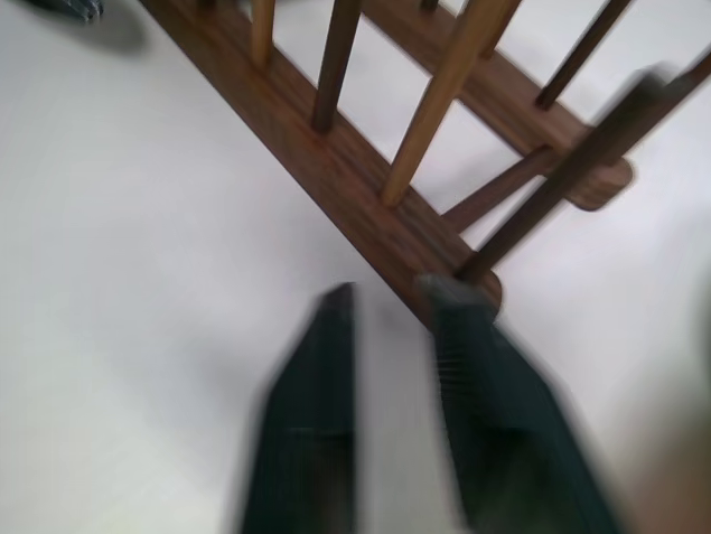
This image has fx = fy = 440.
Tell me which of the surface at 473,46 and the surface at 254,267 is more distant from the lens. surface at 254,267
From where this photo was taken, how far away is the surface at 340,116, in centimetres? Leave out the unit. 16.1
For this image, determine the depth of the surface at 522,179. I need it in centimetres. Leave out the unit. 18.4
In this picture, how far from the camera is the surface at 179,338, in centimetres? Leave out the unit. 13.5
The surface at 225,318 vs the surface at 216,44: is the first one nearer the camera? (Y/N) Y.
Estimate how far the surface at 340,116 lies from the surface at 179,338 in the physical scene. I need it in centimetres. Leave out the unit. 9.5
